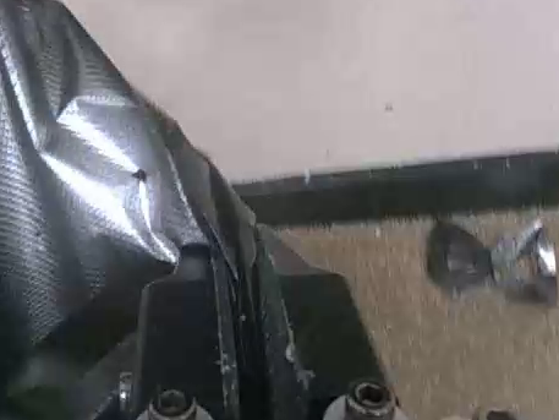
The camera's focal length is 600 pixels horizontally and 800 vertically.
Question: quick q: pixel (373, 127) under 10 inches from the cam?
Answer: No.

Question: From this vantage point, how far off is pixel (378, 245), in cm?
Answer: About 55.6 centimetres.

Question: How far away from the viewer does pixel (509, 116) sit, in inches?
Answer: About 19.7 inches.

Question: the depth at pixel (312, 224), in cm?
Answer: About 57.4 centimetres.

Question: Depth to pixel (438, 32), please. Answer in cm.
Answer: About 44.7 centimetres.

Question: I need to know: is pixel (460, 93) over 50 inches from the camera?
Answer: No.

